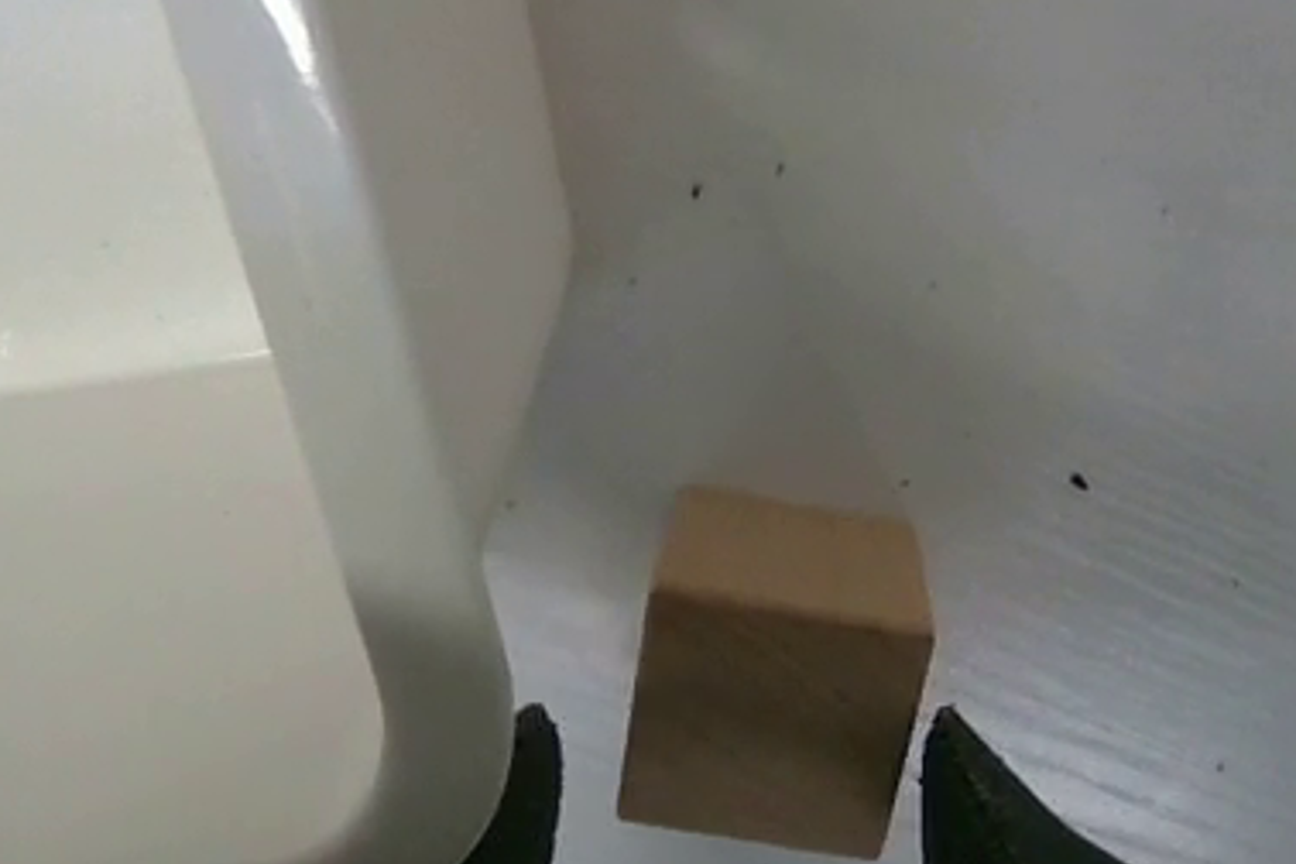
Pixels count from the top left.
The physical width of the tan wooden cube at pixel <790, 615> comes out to 2.9 centimetres.
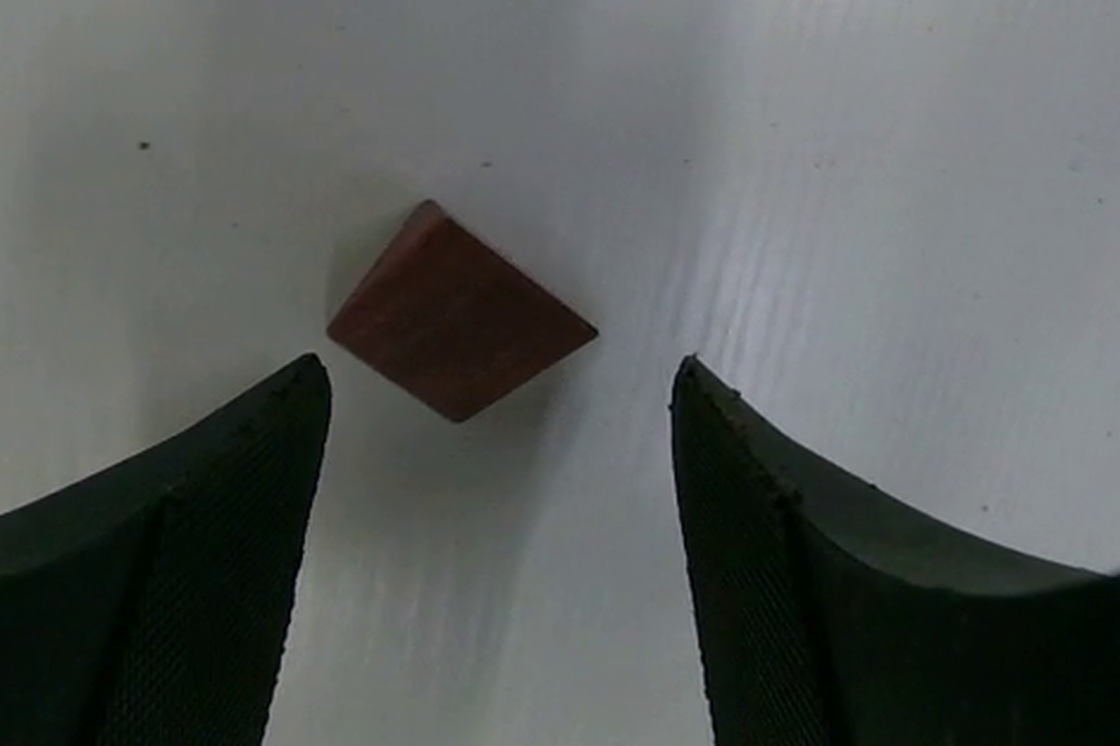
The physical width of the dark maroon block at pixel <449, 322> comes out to 3.2 centimetres.
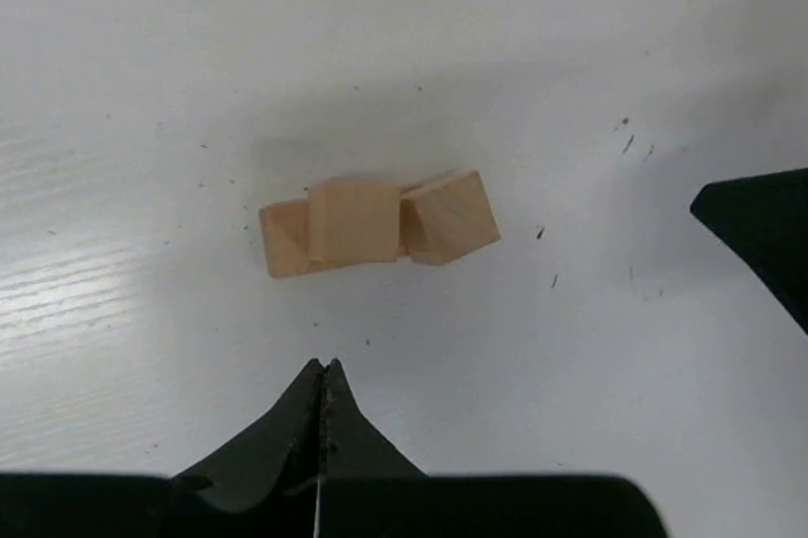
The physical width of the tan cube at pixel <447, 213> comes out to 3.7 centimetres.
